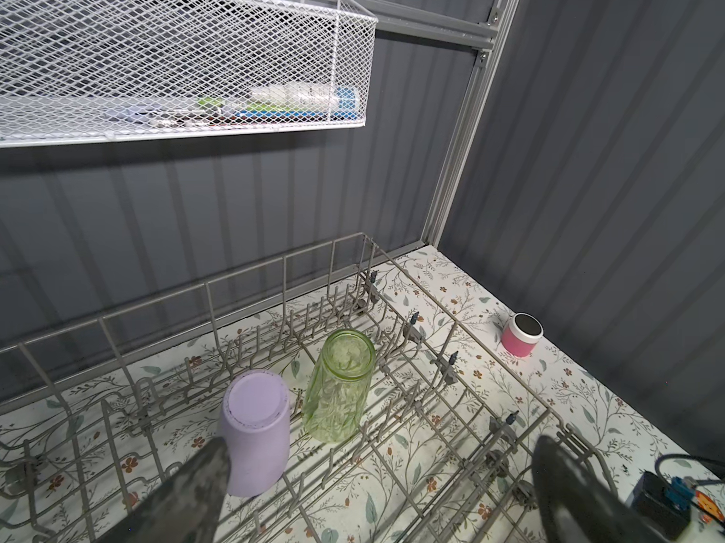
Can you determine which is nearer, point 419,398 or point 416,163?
point 419,398

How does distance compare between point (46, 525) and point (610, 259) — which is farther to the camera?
point (610, 259)

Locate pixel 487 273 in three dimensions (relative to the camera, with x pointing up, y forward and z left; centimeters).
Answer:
(-0.5, 80.5, -32.3)

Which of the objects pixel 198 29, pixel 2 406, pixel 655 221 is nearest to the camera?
pixel 198 29

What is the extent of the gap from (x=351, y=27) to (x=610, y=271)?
58.9 cm

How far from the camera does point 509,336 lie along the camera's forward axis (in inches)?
24.44

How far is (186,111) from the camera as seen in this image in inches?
11.98

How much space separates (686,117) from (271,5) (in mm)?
580

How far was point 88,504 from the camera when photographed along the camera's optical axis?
1.241ft

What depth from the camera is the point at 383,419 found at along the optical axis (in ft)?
1.63

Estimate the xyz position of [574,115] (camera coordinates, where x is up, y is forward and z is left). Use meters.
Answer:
(0.263, 0.556, -0.383)

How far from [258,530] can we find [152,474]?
149 millimetres

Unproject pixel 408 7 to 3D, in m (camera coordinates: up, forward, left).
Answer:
(0.377, 0.486, -0.071)

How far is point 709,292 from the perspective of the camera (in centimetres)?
47.6

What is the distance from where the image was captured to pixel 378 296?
575 millimetres

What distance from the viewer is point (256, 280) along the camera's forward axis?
627mm

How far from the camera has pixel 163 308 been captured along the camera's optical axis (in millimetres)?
537

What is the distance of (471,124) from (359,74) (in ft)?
1.37

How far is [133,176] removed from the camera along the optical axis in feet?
1.34

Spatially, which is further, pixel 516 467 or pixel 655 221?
pixel 655 221

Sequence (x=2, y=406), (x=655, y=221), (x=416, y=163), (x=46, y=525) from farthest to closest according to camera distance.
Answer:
1. (x=416, y=163)
2. (x=655, y=221)
3. (x=2, y=406)
4. (x=46, y=525)

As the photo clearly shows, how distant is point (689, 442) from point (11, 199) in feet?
3.45

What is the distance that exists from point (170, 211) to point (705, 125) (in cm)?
76.6
